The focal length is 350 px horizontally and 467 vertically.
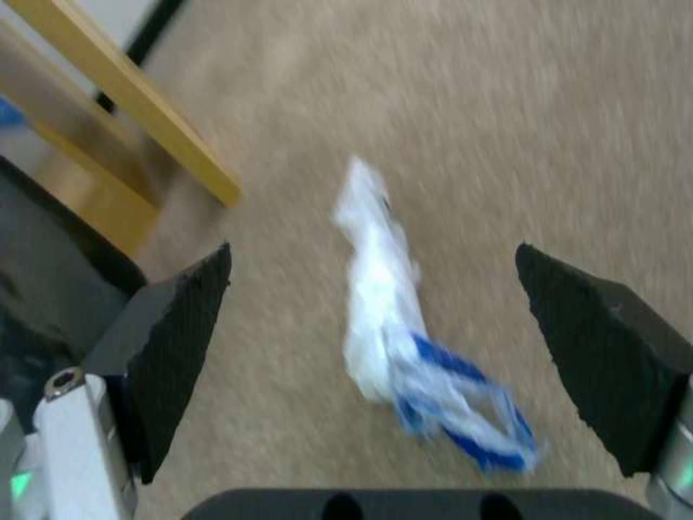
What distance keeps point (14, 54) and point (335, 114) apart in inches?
18.43

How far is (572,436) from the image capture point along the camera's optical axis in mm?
230

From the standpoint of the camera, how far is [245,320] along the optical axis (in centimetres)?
42.0

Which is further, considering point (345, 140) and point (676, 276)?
point (345, 140)

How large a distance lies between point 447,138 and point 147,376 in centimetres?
33.0

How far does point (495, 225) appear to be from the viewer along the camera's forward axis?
0.985 ft

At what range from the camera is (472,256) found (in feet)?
0.996

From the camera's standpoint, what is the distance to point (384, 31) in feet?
1.483

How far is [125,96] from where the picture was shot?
0.369m

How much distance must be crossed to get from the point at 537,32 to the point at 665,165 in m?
0.149

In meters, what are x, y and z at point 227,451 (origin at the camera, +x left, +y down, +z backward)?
(0.131, 0.158, -0.379)

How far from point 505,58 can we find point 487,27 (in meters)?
0.042

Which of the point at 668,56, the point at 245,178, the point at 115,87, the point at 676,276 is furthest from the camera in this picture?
the point at 245,178

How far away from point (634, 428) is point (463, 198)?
0.260 meters

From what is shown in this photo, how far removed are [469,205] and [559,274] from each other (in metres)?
0.228

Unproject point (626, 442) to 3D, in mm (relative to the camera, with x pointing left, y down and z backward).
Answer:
(-64, 31, -78)

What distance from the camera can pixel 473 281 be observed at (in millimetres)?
297

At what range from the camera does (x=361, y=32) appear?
1.567 feet

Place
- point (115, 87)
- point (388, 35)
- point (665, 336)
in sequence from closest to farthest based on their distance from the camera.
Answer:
point (665, 336) → point (115, 87) → point (388, 35)

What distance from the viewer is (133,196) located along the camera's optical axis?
1.842 feet

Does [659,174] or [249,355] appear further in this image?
[249,355]

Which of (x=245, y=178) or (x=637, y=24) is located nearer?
(x=637, y=24)

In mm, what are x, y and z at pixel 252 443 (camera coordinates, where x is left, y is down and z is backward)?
(101, 147, -367)
